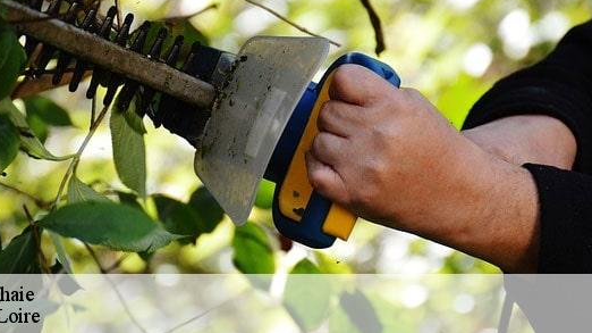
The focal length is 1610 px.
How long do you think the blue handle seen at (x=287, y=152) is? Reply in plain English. Around 130 mm, longest side.
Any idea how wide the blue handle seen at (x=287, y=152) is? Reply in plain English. About 52 mm.
